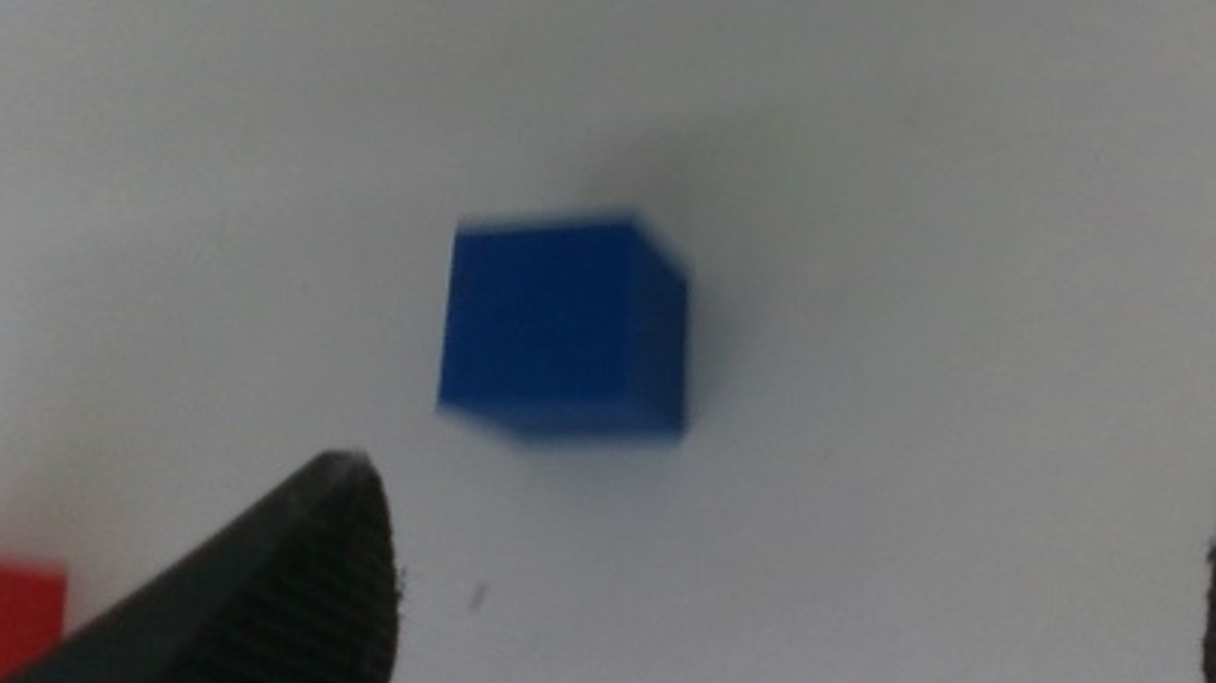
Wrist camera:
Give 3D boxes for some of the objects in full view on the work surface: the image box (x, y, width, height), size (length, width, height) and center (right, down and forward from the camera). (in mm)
1. blue cube: [439, 217, 247, 222], [53, 50, 48], [-7, 1, 366] mm

